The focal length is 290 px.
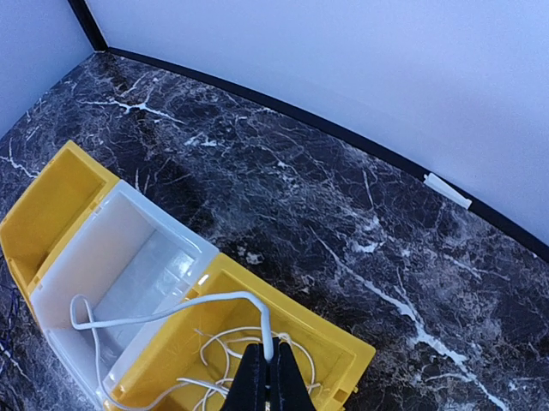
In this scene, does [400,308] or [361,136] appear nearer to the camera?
[400,308]

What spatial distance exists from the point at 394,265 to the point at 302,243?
0.089 meters

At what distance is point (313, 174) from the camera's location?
0.309 metres

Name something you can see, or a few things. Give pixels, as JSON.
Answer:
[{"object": "thin white cable", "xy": [128, 318]}]

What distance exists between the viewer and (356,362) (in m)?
0.148

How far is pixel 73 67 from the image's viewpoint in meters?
0.591

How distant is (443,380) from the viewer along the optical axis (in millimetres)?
191

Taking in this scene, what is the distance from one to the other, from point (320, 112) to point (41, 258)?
411 mm

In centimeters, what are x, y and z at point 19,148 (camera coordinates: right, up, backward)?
(-49.2, 11.5, -43.4)

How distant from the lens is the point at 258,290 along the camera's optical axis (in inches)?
6.97

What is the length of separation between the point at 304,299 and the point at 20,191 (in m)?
0.474

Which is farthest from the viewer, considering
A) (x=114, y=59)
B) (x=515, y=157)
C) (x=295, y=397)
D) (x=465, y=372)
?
(x=114, y=59)

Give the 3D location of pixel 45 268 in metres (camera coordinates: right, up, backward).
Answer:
(-0.194, -0.055, -0.204)

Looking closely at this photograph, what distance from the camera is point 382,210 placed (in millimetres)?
279

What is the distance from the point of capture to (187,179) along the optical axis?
0.328 meters

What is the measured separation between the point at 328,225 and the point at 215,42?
0.304 metres

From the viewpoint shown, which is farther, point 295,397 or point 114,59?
point 114,59

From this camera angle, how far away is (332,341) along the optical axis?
0.158m
